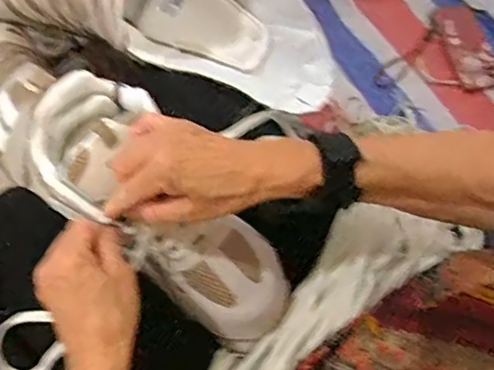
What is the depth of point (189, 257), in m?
0.421
